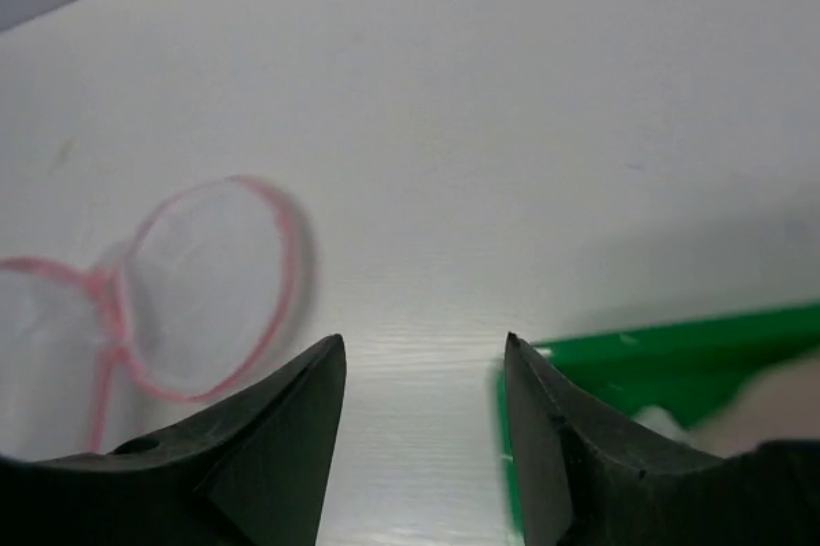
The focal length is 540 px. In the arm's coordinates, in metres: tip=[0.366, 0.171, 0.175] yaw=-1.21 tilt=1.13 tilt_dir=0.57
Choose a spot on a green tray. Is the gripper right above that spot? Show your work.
Green tray: at (650, 349)
Going straight down, the gripper lands at: (557, 376)
Gap right in the image ≈ 0.053 m
Gap up in the image ≈ 0.009 m
Image right, in the arm's axes = (cos(yaw), sin(yaw)) = (cos(-1.21), sin(-1.21)) = (0.353, -0.936)
Image up, in the arm's axes = (-sin(yaw), cos(yaw)) = (0.936, 0.353)
Move = gap right × image right + gap up × image up = 0.053 × (0.353, -0.936) + 0.009 × (0.936, 0.353) = (0.027, -0.046) m
New position = tip + move = (0.366, 0.171) + (0.027, -0.046) = (0.393, 0.125) m
Length of the move = √(0.027² + (-0.046)²) = 0.053 m
Lined up (within 0.02 m)? 0.053 ≥ 0.02, so no
